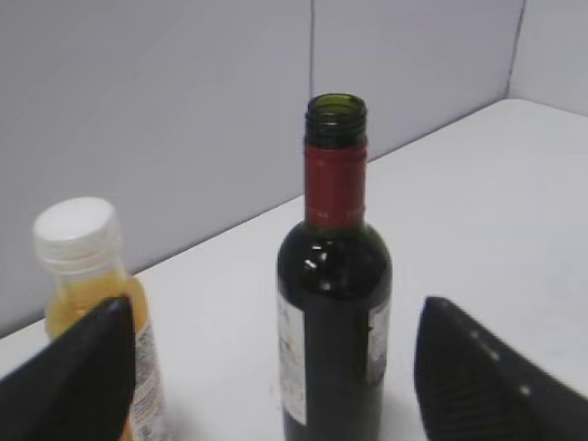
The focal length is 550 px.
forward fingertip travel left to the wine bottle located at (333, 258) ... 13.3 cm
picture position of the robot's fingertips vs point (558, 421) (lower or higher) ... higher
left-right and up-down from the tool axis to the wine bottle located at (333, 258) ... right by 3.1 cm, then down by 4.8 cm
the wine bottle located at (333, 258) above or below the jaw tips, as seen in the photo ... above
